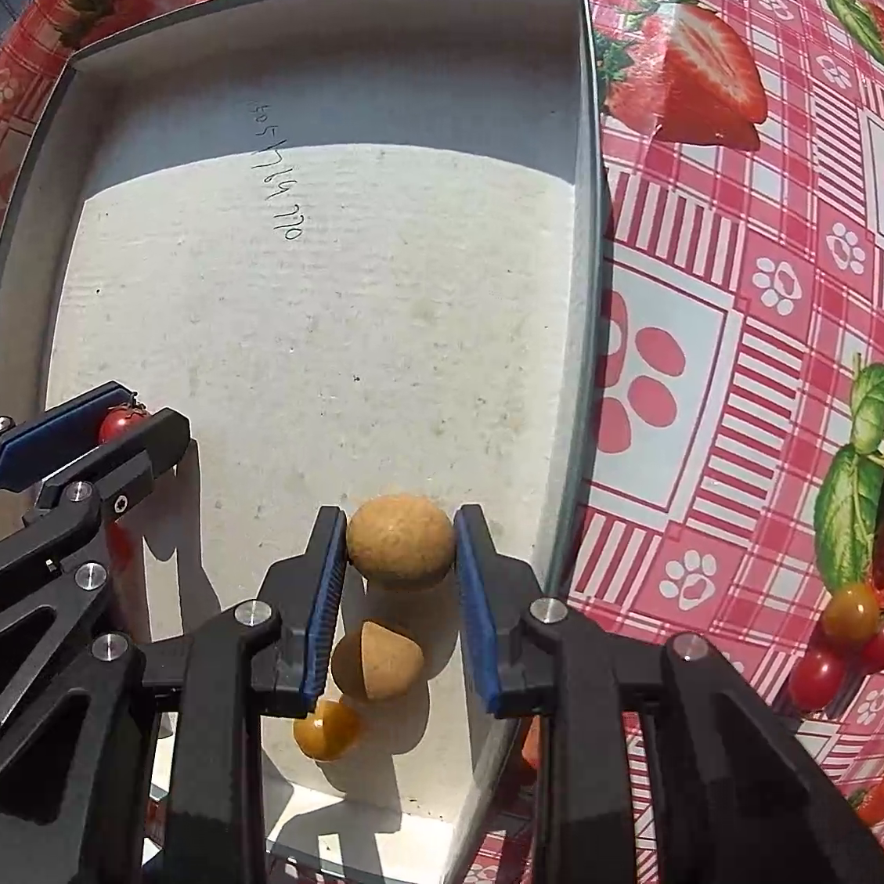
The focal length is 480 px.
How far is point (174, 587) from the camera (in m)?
0.15
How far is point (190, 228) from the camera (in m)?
0.15
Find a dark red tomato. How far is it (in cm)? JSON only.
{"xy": [119, 419], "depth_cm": 13.2}
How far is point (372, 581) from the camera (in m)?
0.11
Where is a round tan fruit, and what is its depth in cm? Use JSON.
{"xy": [402, 543], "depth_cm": 10.5}
